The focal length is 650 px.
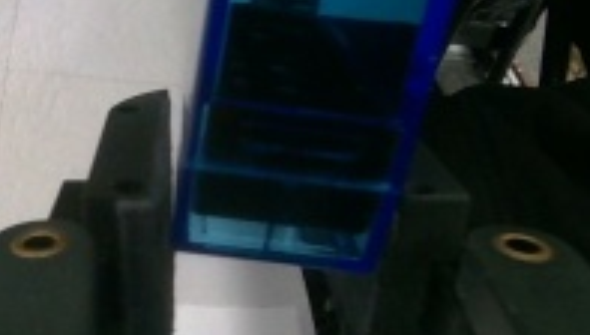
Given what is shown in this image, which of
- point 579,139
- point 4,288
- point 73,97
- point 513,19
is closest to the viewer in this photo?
point 4,288

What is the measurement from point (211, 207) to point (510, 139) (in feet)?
0.869

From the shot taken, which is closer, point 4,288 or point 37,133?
point 4,288

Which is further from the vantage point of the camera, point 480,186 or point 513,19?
point 513,19

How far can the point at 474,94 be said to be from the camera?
0.350 metres

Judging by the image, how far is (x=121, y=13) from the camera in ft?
0.968

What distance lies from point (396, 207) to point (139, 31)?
228 mm

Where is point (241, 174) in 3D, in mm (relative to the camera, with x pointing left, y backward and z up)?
(7, -86, -1)

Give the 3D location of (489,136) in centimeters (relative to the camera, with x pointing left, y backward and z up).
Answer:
(-9.1, -32.6, 1.4)

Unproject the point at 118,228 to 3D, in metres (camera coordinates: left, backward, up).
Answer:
(0.023, -0.081, -0.008)

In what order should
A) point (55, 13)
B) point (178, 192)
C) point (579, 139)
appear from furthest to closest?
point (579, 139) > point (55, 13) > point (178, 192)

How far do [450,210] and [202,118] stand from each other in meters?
0.035

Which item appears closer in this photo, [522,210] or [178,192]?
[178,192]

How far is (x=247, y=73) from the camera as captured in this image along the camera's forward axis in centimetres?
8.1

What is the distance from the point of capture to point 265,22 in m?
0.079

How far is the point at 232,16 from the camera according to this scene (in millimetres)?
79

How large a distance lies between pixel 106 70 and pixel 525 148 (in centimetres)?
19.6

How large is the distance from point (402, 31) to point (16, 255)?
0.053 metres

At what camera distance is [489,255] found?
81 mm

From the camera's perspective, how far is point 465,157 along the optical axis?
312mm

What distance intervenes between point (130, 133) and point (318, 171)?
0.033m

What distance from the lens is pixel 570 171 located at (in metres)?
0.311

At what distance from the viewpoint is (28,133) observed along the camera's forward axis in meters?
0.232
